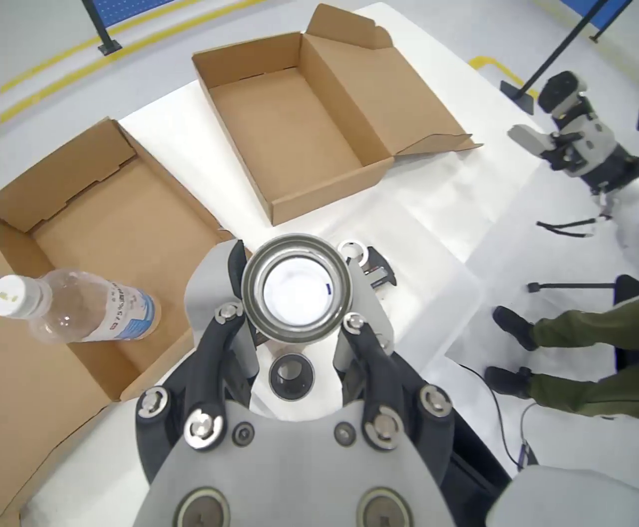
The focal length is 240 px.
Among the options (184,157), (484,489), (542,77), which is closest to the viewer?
(184,157)

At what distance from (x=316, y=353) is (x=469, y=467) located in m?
0.742

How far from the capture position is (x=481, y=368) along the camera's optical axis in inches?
42.75

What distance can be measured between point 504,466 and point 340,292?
0.994 m

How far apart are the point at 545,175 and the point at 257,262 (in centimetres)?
228.7

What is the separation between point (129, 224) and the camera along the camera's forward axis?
35.4 cm

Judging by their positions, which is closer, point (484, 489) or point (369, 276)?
point (369, 276)

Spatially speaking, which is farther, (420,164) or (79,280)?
(420,164)

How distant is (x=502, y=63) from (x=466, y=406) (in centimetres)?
289.4

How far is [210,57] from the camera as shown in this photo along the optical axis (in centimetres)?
39.4

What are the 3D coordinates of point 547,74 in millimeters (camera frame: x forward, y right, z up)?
(1930, 2268, 1780)

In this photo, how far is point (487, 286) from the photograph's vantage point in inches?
48.02

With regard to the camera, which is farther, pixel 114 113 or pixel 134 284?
pixel 114 113

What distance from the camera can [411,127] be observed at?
40.6 cm

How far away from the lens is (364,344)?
0.087m

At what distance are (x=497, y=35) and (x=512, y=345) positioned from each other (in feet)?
9.841

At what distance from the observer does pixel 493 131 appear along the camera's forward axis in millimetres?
514

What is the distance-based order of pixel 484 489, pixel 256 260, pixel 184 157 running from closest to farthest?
pixel 256 260 < pixel 184 157 < pixel 484 489

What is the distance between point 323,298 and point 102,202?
423mm

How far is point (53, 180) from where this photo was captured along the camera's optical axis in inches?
12.42

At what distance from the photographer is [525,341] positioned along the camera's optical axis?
3.552 ft

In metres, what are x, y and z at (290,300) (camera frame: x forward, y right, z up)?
(0.106, -0.005, -0.015)

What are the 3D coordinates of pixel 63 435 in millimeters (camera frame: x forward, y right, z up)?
(230, -259, -184)
